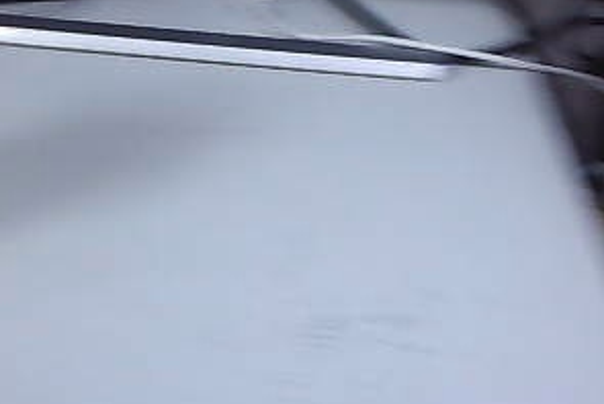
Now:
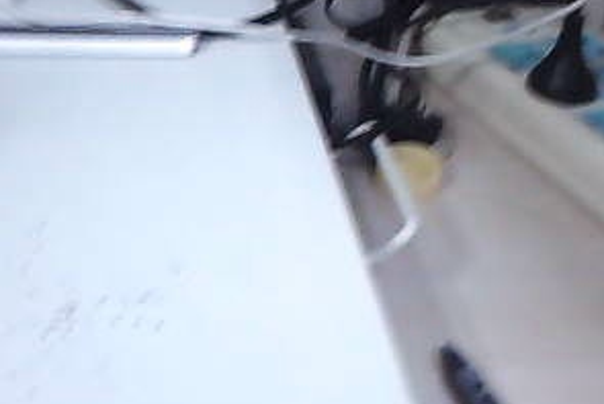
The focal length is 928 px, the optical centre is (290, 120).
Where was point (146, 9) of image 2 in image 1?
[393, 30]
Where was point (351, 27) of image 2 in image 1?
[599, 63]
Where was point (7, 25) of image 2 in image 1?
[264, 38]
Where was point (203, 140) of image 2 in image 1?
[453, 166]
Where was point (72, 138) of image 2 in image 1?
[327, 152]
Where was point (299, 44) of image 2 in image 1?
[545, 76]
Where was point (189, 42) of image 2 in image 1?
[436, 66]
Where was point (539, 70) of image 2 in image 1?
out of view
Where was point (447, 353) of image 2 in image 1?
out of view
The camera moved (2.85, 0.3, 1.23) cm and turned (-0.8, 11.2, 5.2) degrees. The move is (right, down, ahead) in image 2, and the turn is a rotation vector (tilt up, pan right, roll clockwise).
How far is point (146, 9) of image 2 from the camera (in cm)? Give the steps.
Match in image 1: (393, 30)
Lens distortion: small
Without the rotation = (393, 30) rotated by (0.8, -11.2, -5.2) degrees = (202, 16)
Shift in x = 202 - 146 = 56 px
Pixels from centre = 202 - 290 = -88 px
Depth = (focal length * move right - pixels from centre * move ahead) / shift = (928 * 2.85 - (-88) * 1.23) / 56 = (2644.8 - (-108.24)) / 56 = 2753.04 / 56 = 49.2 cm
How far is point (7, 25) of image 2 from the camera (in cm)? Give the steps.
Match in image 1: (264, 38)
Lens distortion: small
Without the rotation = (264, 38) rotated by (0.8, -11.2, -5.2) degrees = (71, 34)
Shift in x = 71 - 7 = 64 px
Pixels from centre = 71 - 290 = -219 px
Depth = (focal length * move right - pixels from centre * move ahead) / shift = (928 * 2.85 - (-219) * 1.23) / 64 = (2644.8 - (-269.37)) / 64 = 2914.17 / 64 = 45.5 cm
